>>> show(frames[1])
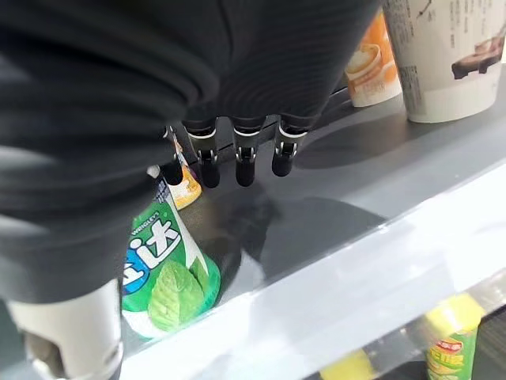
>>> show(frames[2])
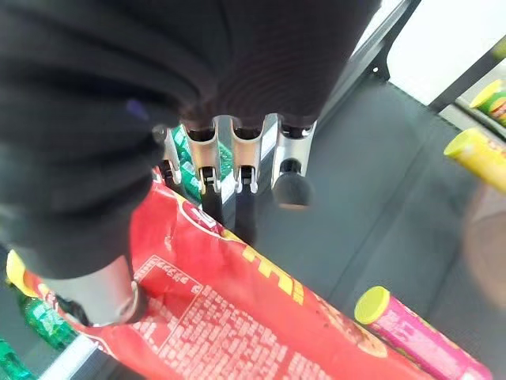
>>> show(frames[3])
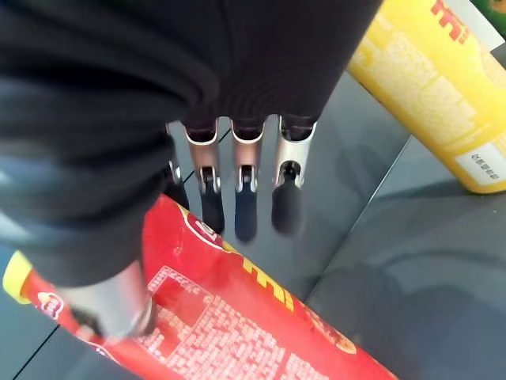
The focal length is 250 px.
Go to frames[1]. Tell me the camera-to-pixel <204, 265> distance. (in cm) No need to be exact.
17
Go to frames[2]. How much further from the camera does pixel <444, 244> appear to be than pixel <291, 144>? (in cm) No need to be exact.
43
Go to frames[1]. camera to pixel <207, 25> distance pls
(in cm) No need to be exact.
5
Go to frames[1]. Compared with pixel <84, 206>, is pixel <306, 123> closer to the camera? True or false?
False.
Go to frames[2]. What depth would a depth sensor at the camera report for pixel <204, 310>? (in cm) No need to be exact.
10
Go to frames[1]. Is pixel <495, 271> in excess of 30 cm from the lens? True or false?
False.
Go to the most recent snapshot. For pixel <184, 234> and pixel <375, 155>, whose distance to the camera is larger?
pixel <375, 155>
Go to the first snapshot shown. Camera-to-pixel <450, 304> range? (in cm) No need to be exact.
12
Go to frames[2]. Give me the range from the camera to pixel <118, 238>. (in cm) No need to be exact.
7
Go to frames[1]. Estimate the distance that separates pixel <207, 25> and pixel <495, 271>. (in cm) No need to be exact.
17
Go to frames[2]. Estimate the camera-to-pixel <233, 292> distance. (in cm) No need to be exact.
11
